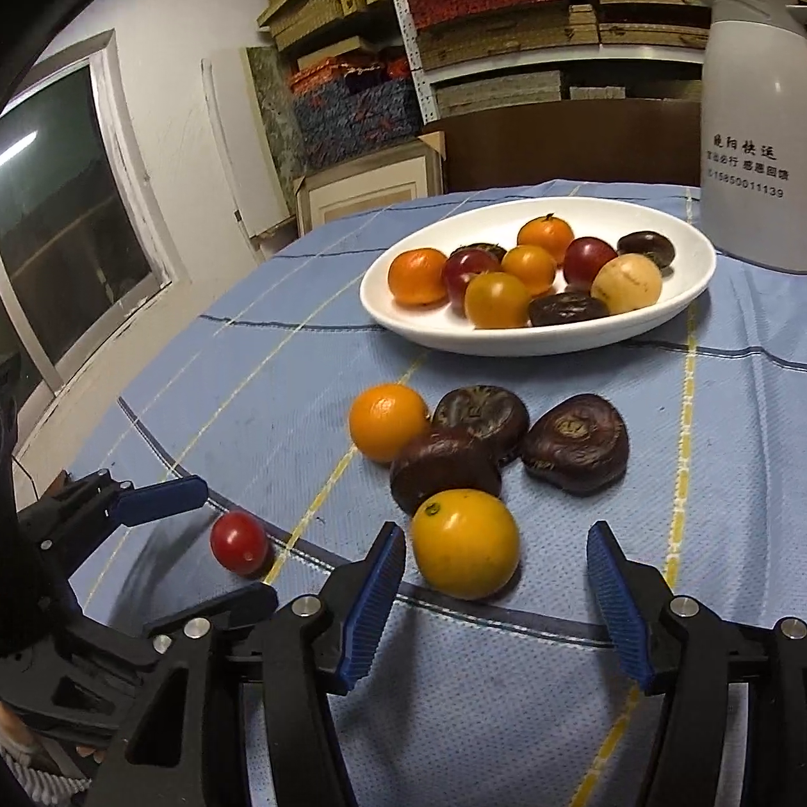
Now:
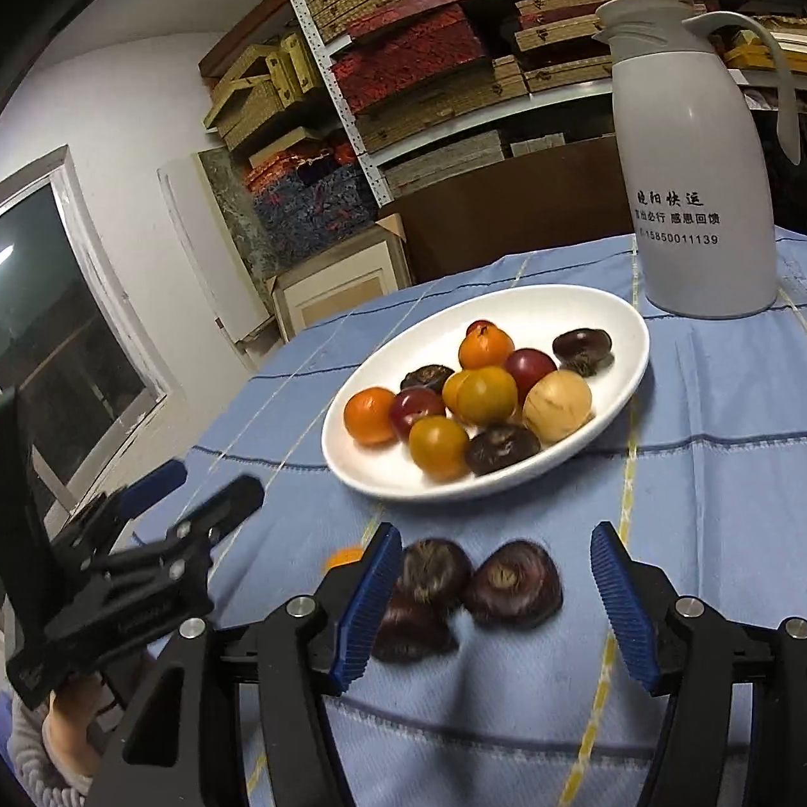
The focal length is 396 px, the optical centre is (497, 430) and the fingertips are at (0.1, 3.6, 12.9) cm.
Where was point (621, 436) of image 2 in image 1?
[681, 335]
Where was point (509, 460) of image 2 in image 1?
[582, 316]
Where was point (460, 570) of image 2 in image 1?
[517, 419]
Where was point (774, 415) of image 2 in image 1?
out of view
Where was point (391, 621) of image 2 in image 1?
[444, 450]
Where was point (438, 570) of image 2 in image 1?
[495, 413]
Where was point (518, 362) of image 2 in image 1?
[582, 248]
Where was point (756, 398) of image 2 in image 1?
[804, 335]
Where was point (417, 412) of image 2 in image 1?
[475, 272]
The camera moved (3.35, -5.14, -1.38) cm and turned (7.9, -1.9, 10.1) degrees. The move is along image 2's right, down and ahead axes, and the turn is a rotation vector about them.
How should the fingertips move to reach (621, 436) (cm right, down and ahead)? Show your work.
In image 1: (681, 335)
Lens distortion: too large to triangulate
Estimated depth: about 23.7 cm
Right of the camera: about 7.7 cm
Down from the camera: about 0.4 cm
From the fingertips = (right, down, depth) - fingertips = (7.7, 0.4, 23.7) - (0.1, 3.6, 12.9) = (7.6, -3.2, 10.8) cm
Between the fingers? no
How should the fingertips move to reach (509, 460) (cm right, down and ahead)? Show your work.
In image 1: (582, 316)
Lens distortion: small
Without the rotation = (582, 316) rotated by (-7.9, 1.9, -10.1) degrees = (577, 359)
Disparity in y = 359 - 460 = -101 px
Pixels from centre = 359 - 430 = -71 px
Depth = (focal length * move down - pixels from centre * move ahead) / disparity = (396 * (-5.14) - (-71) * (-1.38)) / (-101) = (-2035.44 - 97.98) / (-101) = -2133.42 / (-101) = 21.1 cm
Right of the camera = (x - centre x) * depth / focal length = (509 - 497) * 21.1 / 396 = 0.6 cm
Down from the camera = (y - centre y) * depth / focal length = (460 - 430) * 21.1 / 396 = 1.6 cm
From the fingertips = (right, down, depth) - fingertips = (0.6, 1.6, 21.1) - (0.1, 3.6, 12.9) = (0.5, -2.0, 8.2) cm
Between the fingers? no
